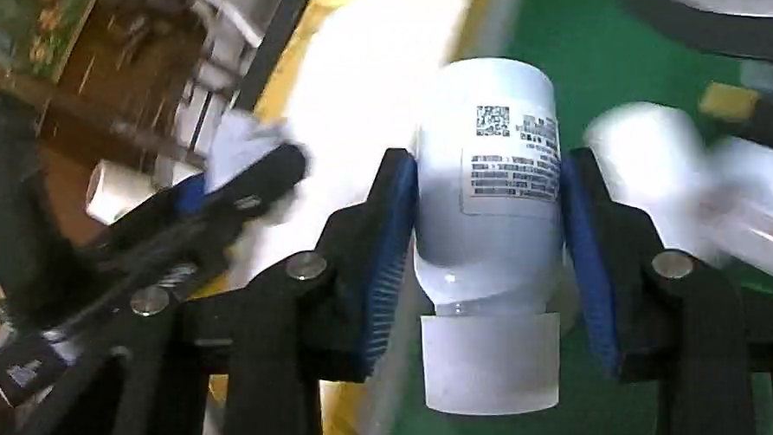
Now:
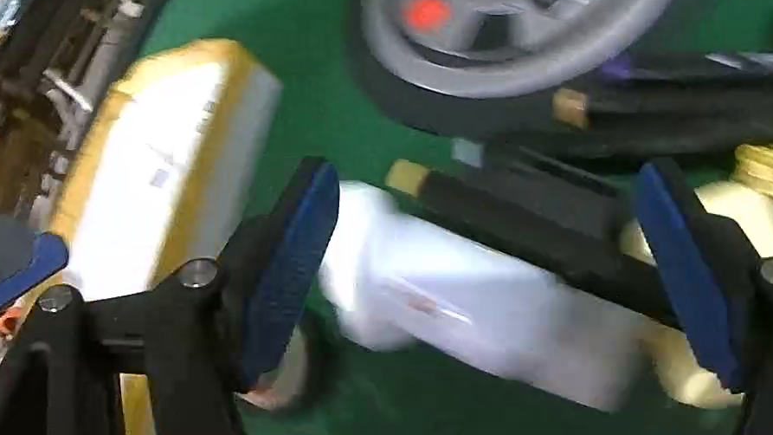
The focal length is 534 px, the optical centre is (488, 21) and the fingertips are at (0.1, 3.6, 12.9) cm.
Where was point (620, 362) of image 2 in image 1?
out of view
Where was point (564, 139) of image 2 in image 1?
out of view
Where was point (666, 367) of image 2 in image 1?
out of view
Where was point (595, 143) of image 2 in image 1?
out of view
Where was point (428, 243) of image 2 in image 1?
[771, 167]
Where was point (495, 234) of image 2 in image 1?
out of view
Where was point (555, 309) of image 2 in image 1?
out of view
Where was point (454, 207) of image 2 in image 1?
out of view
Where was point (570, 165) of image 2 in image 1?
out of view
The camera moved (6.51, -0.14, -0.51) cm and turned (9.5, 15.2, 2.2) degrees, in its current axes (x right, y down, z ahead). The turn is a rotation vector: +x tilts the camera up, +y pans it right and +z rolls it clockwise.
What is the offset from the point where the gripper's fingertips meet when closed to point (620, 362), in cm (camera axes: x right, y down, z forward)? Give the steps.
Same point in image 1: out of view, so can't triangulate
Depth by eye ≈ 11.4 cm
Right of the camera ≈ 3.4 cm
Down from the camera ≈ 8.8 cm
From the fingertips = (right, down, depth) − fingertips = (3.4, 8.8, 11.4) − (0.1, 3.6, 12.9) = (3.3, 5.2, -1.5) cm
Would closing now pinch that exact spot? no
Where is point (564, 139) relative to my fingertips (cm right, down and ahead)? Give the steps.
Same point in image 1: out of view, so can't triangulate
Depth by eye ≈ 19.4 cm
Right of the camera = (x − centre x) × depth ÷ focal length = (564 − 488) × 19.4 ÷ 534 = 2.8 cm
Down from the camera = (y − centre y) × depth ÷ focal length = (139 − 21) × 19.4 ÷ 534 = 4.3 cm
From the fingertips = (right, down, depth) − fingertips = (2.8, 4.3, 19.4) − (0.1, 3.6, 12.9) = (2.7, 0.7, 6.5) cm
Would closing now pinch that exact spot? no
